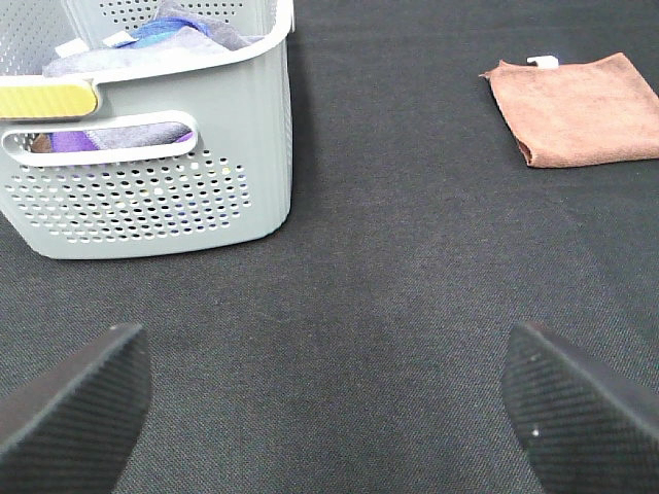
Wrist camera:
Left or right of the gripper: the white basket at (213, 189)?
The white basket at (213, 189)? left.
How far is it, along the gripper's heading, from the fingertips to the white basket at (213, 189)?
The white basket at (213, 189): 26 cm.
